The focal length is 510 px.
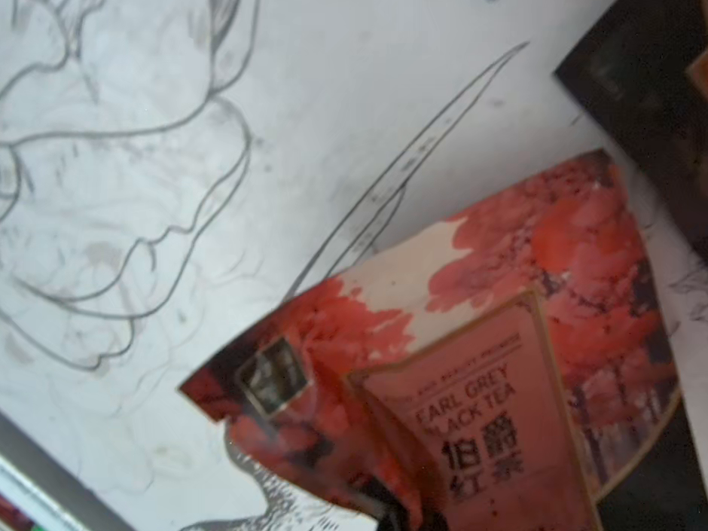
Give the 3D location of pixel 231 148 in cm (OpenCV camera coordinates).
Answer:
(-2.7, -2.5, 11.9)

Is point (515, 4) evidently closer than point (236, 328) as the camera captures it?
Yes

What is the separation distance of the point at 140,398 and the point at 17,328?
0.110ft

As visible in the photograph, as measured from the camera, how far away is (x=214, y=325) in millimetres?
135

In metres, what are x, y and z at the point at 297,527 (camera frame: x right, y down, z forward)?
(-0.016, 0.073, 0.156)

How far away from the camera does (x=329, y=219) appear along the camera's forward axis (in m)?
0.123

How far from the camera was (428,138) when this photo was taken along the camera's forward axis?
115 mm

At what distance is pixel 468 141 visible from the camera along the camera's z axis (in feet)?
0.376

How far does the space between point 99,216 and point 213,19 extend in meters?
0.051

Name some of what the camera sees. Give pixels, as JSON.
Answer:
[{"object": "red sachet", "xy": [489, 408]}]

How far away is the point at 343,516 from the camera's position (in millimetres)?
153

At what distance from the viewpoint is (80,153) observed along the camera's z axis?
0.122m

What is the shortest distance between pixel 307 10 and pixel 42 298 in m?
0.092

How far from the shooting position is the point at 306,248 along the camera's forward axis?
126 mm

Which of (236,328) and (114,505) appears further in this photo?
(114,505)

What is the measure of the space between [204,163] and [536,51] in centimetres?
7.8

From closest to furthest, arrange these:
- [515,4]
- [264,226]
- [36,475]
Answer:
[515,4] → [264,226] → [36,475]

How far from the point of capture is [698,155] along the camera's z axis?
0.108 meters
